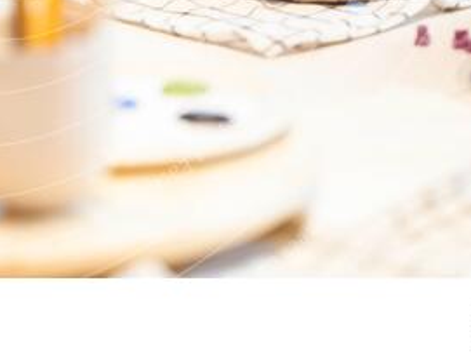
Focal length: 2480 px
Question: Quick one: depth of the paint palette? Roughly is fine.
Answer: 130 cm

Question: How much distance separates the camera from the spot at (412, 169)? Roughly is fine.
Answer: 132 cm

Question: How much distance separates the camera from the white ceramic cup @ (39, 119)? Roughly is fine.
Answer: 126 cm

